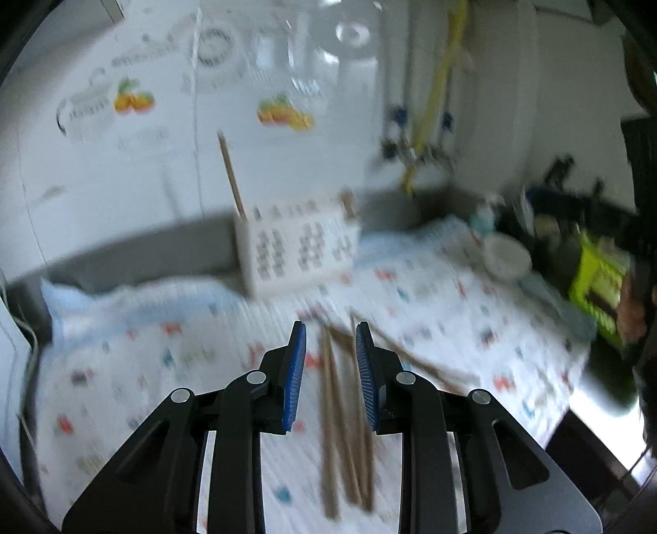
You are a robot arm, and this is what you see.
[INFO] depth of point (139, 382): 8.9 inches.
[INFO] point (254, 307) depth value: 14.4 inches.
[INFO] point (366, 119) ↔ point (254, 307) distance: 15.6 inches.
